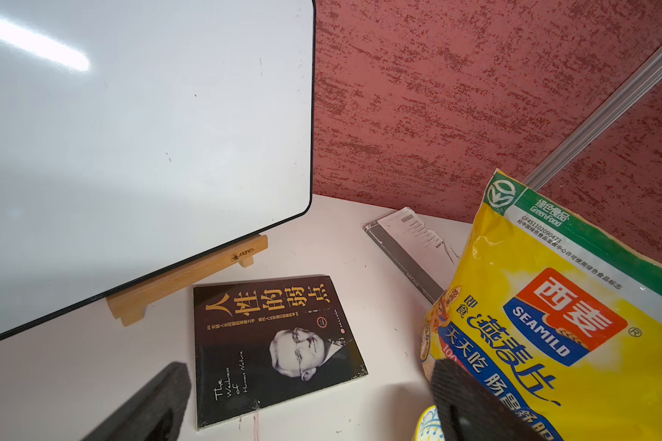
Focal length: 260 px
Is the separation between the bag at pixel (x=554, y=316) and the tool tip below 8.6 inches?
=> no
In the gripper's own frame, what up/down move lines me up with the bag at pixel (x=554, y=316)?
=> down 3.9 inches
